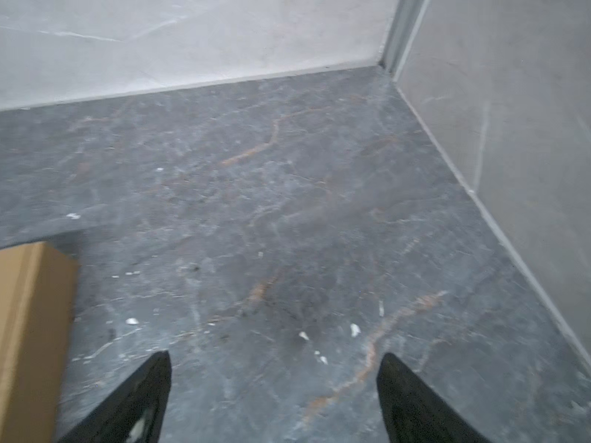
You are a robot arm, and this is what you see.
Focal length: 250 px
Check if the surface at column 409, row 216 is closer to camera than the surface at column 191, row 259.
no
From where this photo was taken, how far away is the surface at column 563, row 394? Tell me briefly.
Roughly 223 mm.
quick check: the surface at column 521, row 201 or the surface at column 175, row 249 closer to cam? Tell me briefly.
The closer one is the surface at column 175, row 249.
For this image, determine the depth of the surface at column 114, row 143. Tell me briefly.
I'd estimate 327 mm.
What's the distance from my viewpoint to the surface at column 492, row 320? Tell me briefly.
The depth is 248 mm.
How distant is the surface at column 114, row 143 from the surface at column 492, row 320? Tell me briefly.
About 483 mm.
